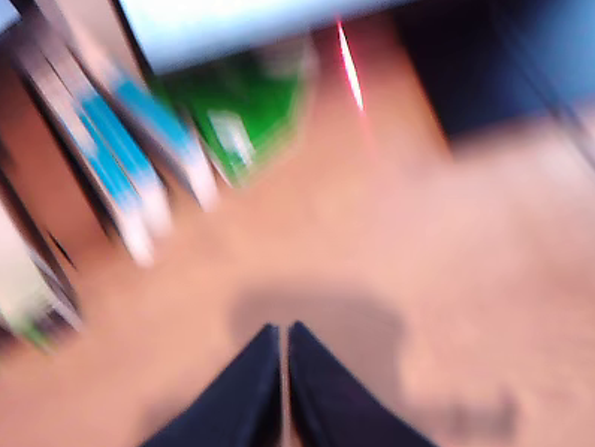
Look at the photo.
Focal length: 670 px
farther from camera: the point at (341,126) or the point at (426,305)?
the point at (341,126)
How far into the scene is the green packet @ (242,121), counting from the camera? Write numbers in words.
forty-nine centimetres
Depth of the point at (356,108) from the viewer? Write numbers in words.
fifty centimetres
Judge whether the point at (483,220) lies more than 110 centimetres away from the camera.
no
